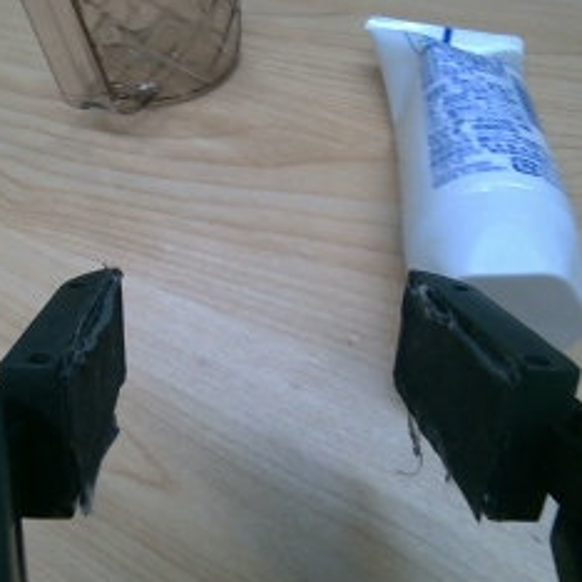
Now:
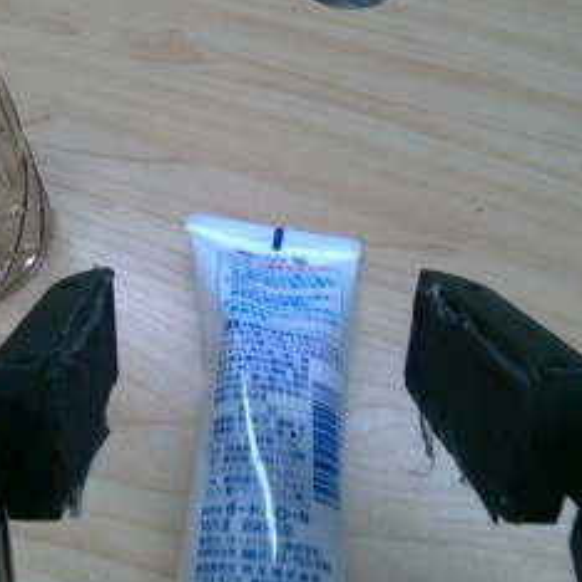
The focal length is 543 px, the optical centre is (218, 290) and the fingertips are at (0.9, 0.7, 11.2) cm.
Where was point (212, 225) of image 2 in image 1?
[391, 22]
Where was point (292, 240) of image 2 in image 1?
[460, 37]
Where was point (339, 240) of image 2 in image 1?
[503, 37]
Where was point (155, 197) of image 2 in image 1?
[327, 35]
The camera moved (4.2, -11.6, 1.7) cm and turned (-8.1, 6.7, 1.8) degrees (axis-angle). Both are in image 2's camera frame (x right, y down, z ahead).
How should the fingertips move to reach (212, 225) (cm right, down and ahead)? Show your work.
In image 1: (391, 22)
Lens distortion: small
With the camera's turn undone = (391, 22) rotated by (8.1, -6.7, -1.8) degrees = (325, -76)
Disparity in y = -76 - 225 = -301 px
Pixels from centre = -76 - 290 = -366 px
Depth = (focal length · move down - pixels from centre · move ahead) / disparity = (543 · (-11.6) - (-366) · 1.7) / (-301) = (-6298.8 - (-622.2)) / (-301) = -5676.6 / (-301) = 18.9 cm
Right of the camera = (x - centre x) · depth / focal length = (212 - 218) · 18.9 / 543 = -0.2 cm
Down from the camera = (y - centre y) · depth / focal length = (225 - 290) · 18.9 / 543 = -2.3 cm
Offset = (right, down, depth) - fingertips = (-0.2, -2.3, 18.9) - (0.9, 0.7, 11.2) = (-1.1, -3.0, 7.7) cm
Between the fingers? no
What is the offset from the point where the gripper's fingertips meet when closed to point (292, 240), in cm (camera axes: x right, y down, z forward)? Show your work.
In image 1: (460, 37)
Lens distortion: small
With the camera's turn undone = (460, 37) rotated by (8.1, -6.7, -1.8) degrees = (394, -56)
Disparity in y = -56 - 240 = -296 px
Pixels from centre = -56 - 290 = -346 px
Depth = (focal length · move down - pixels from centre · move ahead) / disparity = (543 · (-11.6) - (-346) · 1.7) / (-296) = (-6298.8 - (-588.2)) / (-296) = -5710.6 / (-296) = 19.3 cm
Right of the camera = (x - centre x) · depth / focal length = (292 - 218) · 19.3 / 543 = 2.6 cm
Down from the camera = (y - centre y) · depth / focal length = (240 - 290) · 19.3 / 543 = -1.8 cm
Offset = (right, down, depth) - fingertips = (2.6, -1.8, 19.3) - (0.9, 0.7, 11.2) = (1.7, -2.5, 8.1) cm
Between the fingers? no
